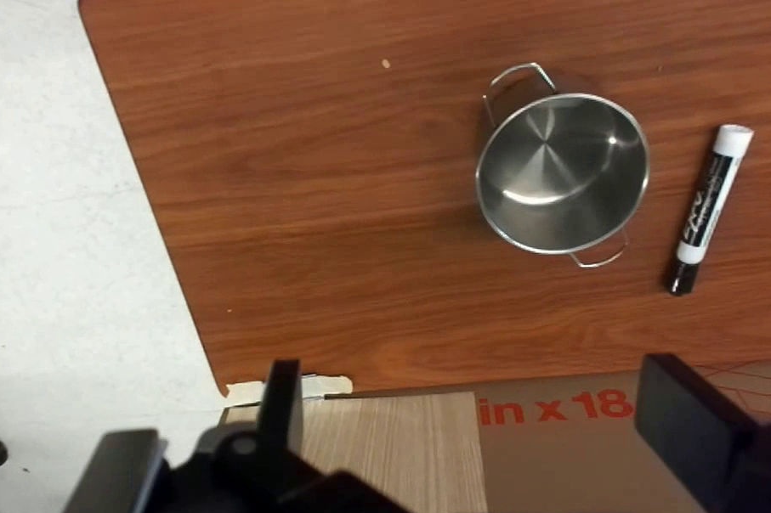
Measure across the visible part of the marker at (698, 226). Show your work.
Actual size ≈ 12.4 cm
Edge pixels: (672, 294), (738, 125)
Apparent size = √((738 − 672)² + (294 − 125)²) = 181 px
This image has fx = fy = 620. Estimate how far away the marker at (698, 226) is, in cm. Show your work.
Distance from the camera = focal length × actual size / apparent size = 620 × 12.4 / 181 = 42.5 cm
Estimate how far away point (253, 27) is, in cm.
39.9
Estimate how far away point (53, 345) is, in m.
1.609
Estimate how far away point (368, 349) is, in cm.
52.6
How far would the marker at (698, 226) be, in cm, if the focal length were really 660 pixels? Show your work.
Distance from the camera = focal length × actual size / apparent size = 660 × 12.4 / 181 = 45.2 cm
